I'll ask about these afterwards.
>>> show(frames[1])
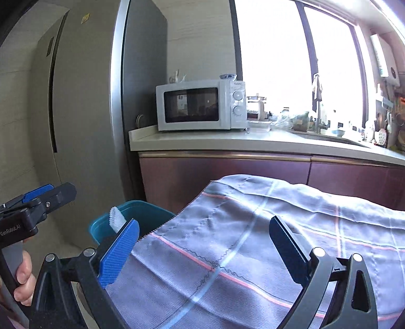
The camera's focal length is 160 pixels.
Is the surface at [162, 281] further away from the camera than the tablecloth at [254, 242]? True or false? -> false
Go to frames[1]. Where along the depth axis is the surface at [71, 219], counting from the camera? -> about 74.0 centimeters
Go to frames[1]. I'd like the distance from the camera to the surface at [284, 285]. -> about 12.2 centimeters
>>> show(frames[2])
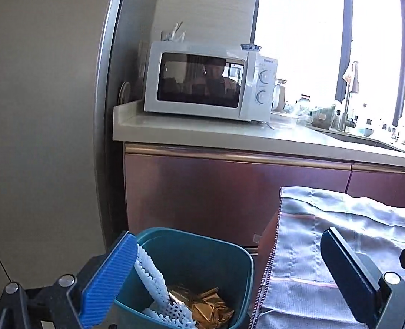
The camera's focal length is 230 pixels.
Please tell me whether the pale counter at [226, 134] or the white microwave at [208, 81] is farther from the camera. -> the white microwave
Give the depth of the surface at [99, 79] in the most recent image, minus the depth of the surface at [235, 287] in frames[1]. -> 30.8 centimeters
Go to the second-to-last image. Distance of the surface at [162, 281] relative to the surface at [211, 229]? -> about 11.0 centimeters
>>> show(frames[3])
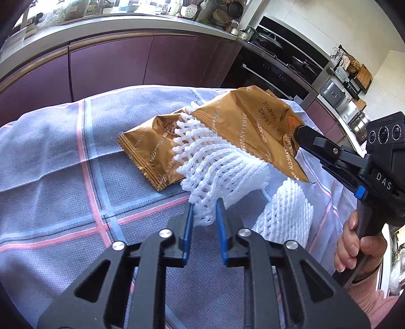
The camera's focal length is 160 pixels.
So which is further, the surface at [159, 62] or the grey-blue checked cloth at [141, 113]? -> the surface at [159, 62]
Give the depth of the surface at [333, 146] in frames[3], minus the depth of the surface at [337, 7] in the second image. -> -92.7 centimeters
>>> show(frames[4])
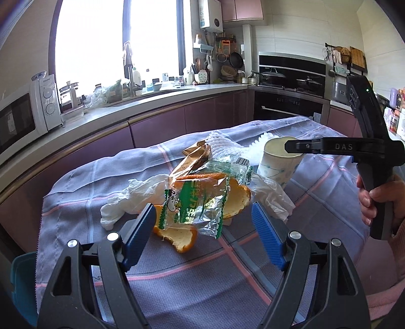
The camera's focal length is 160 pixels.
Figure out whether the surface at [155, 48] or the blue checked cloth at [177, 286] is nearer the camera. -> the blue checked cloth at [177, 286]
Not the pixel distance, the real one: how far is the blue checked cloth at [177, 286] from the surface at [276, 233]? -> about 11.0 centimeters
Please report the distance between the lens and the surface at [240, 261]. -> about 13.3 centimeters
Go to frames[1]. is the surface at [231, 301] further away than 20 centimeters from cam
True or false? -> false
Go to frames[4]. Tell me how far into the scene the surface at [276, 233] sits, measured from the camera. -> about 7.1 centimeters
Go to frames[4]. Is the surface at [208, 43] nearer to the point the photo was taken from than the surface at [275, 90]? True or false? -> false
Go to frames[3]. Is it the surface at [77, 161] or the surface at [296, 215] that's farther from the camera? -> the surface at [296, 215]
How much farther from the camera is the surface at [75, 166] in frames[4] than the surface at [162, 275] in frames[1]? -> 25.4 centimeters
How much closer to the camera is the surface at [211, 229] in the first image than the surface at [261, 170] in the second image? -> 36.5 centimeters
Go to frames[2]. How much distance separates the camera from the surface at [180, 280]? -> about 37.0 centimeters
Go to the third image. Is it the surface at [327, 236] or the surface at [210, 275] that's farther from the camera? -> the surface at [327, 236]
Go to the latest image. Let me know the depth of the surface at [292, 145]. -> about 16.8 centimeters
